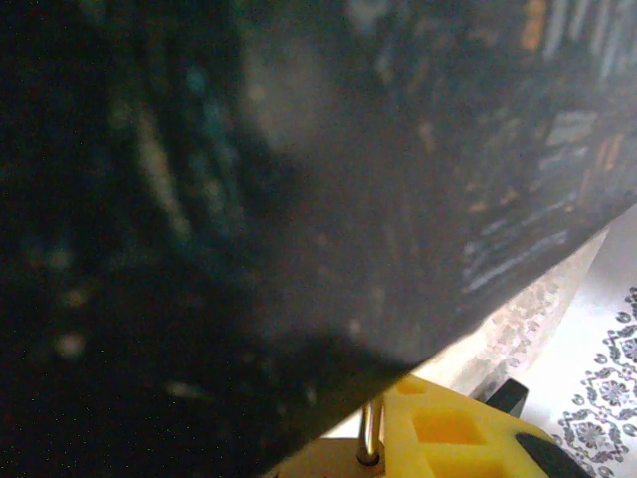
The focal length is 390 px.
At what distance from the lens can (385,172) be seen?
0.054 meters

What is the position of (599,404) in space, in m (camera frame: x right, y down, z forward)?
(0.355, 0.201, 0.478)

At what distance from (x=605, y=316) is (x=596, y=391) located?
0.312 ft

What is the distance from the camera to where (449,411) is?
7.1 centimetres

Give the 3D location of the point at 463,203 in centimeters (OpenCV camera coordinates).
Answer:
(2.4, -0.6, 6.1)

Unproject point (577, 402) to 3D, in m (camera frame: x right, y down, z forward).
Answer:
(0.338, 0.204, 0.493)

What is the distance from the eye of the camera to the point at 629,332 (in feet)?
1.563

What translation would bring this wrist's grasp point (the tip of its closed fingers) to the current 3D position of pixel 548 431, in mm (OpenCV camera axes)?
(308, 213, 411)

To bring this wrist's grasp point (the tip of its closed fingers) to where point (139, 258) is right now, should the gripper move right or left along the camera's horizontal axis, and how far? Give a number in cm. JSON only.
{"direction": "left", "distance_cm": 2.1}

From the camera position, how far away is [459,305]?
0.068 metres

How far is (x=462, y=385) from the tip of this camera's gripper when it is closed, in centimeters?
26.0

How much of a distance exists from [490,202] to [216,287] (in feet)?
0.146

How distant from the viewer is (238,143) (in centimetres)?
4.6

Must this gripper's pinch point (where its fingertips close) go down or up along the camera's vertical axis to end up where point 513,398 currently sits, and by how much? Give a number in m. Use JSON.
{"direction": "down", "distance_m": 0.104}

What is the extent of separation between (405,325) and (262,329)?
25 mm

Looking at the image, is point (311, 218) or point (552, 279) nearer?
point (311, 218)

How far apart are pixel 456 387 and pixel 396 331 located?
27.6 centimetres

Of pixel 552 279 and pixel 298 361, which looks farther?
pixel 552 279

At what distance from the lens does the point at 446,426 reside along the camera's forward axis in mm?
71

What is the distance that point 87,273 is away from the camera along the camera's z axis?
0.043 meters

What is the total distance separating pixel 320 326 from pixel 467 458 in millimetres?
30

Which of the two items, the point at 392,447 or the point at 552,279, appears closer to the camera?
the point at 392,447

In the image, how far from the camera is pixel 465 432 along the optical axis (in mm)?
67

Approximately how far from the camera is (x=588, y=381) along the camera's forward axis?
19.32 inches
